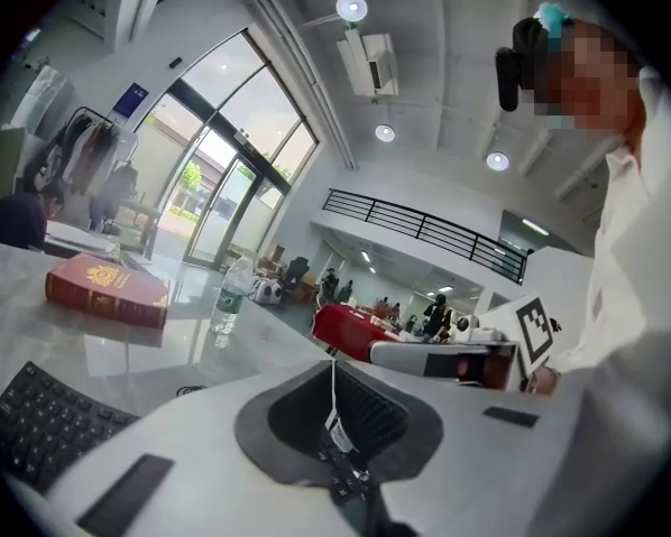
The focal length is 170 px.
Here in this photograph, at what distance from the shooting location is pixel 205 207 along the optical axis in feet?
8.570

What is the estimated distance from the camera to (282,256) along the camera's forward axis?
13.692 ft

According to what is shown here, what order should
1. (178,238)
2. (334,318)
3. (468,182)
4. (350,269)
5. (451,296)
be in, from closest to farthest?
1. (334,318)
2. (178,238)
3. (468,182)
4. (451,296)
5. (350,269)

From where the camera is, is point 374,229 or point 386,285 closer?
point 374,229

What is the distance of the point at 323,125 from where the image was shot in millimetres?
3673

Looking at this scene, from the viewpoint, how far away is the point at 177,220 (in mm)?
2242

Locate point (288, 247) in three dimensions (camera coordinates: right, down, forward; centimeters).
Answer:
(-119.9, -55.7, 426.3)

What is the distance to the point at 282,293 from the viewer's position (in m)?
3.487

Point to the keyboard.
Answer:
[35,419]

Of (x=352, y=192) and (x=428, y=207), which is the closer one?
(x=428, y=207)

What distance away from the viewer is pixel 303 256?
4823 mm

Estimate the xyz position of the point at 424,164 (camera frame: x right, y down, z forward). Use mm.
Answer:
(2505, -2945, 4062)

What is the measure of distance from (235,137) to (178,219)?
1828 millimetres

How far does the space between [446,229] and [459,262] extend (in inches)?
34.03

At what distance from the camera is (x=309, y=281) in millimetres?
4329

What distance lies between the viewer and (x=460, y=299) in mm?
4270

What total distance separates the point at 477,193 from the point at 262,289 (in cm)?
553.5

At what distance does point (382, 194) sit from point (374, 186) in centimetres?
35.1
